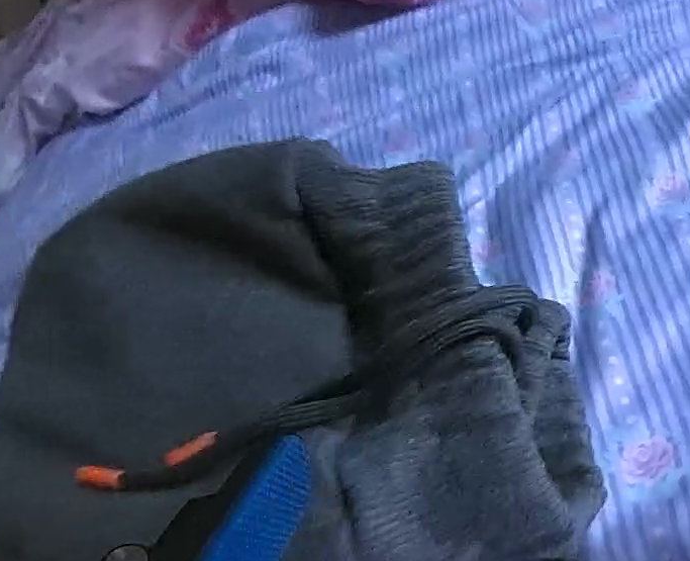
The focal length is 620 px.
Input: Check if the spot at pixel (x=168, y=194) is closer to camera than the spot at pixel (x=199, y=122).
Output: yes
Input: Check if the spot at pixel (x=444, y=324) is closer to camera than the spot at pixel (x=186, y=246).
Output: yes
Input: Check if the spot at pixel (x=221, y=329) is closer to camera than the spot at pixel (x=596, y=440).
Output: yes
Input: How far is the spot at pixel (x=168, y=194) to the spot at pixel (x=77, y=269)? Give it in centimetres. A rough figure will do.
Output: 5 cm
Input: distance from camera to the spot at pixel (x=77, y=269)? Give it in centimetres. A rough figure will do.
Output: 22 cm
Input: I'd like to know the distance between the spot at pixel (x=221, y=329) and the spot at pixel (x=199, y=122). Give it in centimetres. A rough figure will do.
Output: 34 cm
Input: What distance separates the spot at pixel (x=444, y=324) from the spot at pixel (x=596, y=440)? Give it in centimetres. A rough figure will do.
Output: 11 cm
